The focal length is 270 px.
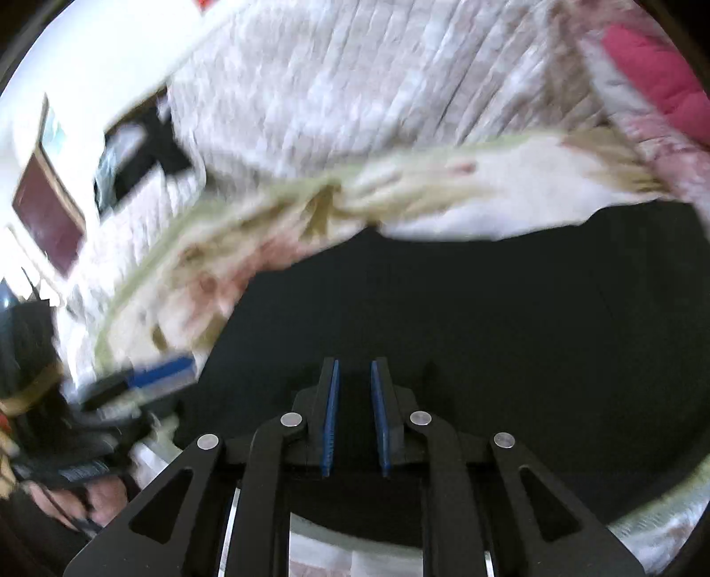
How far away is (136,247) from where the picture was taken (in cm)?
43.8

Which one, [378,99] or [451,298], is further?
[378,99]

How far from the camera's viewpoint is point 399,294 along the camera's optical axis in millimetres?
186

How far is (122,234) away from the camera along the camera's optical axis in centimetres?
42.6

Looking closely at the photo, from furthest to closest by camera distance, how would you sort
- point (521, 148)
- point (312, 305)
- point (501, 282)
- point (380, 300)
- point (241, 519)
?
point (521, 148) → point (312, 305) → point (380, 300) → point (501, 282) → point (241, 519)

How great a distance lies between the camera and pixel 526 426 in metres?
0.10

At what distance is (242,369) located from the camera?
0.20 m

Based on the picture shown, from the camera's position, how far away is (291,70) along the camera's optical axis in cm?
38.8

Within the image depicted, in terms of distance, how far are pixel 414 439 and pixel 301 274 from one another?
197 millimetres

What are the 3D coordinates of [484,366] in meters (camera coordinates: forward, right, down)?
(0.132, 0.071, 0.037)

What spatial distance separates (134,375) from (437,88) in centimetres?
52.0

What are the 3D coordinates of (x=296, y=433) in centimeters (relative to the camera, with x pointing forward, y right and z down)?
(7.3, -1.7, 4.0)

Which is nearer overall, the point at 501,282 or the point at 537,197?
the point at 501,282

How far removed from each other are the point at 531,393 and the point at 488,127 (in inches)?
16.74

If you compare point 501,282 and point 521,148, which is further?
point 521,148

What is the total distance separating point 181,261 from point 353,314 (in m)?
0.37

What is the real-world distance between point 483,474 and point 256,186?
2.107 feet

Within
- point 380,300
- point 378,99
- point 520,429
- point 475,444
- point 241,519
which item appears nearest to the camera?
point 241,519

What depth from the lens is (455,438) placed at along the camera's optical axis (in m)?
0.07

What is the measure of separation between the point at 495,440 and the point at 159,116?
90.6cm

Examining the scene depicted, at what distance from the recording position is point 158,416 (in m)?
0.11

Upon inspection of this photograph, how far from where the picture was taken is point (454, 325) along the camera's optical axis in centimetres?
15.4

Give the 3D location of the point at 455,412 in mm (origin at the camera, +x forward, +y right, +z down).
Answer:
(123, 52, 58)
